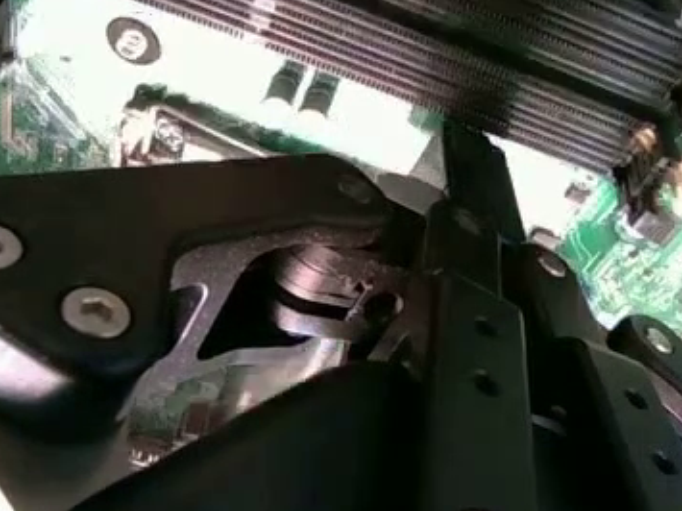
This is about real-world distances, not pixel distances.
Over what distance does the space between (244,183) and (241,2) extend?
1.96 inches

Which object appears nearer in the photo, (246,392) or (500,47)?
(500,47)

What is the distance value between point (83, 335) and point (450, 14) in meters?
0.090

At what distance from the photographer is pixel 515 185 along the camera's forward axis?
0.540ft

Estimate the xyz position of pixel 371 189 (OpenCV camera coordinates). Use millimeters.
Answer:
(5, -10, 117)

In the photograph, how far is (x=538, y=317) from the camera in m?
0.111

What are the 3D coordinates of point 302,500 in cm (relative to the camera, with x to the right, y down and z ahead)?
(-0.3, 2.2, 6.9)

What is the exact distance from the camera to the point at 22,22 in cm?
15.6

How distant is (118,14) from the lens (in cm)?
15.1

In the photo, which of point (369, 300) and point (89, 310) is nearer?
point (89, 310)

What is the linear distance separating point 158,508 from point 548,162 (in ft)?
0.390

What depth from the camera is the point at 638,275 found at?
0.178m

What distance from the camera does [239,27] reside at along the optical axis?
141mm

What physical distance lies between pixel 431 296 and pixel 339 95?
0.073m

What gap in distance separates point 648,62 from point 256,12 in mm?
72

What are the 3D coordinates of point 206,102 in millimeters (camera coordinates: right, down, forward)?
(-28, -32, 163)

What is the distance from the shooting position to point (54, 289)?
76mm

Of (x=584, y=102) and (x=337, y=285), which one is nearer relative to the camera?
(x=337, y=285)

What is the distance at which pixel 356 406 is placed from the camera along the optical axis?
81mm

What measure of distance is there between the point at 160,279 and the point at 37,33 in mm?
98

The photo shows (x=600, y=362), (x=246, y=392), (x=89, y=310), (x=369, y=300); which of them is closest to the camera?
(x=89, y=310)

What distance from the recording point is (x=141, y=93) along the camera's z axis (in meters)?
0.164

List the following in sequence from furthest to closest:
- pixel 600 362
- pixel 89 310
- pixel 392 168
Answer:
1. pixel 392 168
2. pixel 600 362
3. pixel 89 310
